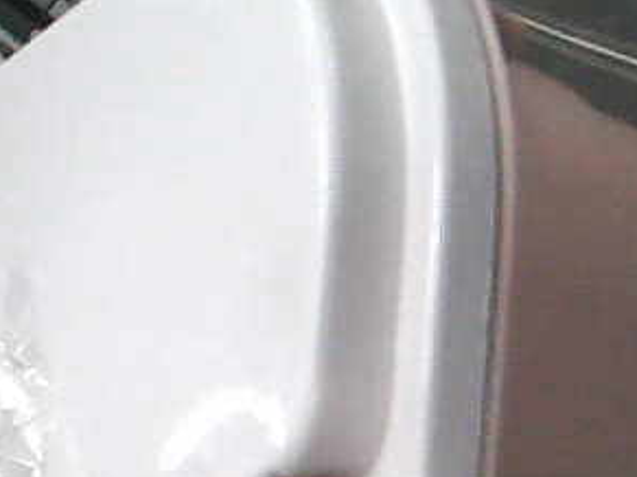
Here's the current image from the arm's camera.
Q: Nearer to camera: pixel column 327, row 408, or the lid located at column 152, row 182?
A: pixel column 327, row 408
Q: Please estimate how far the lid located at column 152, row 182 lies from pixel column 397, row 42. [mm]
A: 47
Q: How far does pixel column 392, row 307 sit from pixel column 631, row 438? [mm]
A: 40
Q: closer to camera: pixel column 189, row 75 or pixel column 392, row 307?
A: pixel column 392, row 307
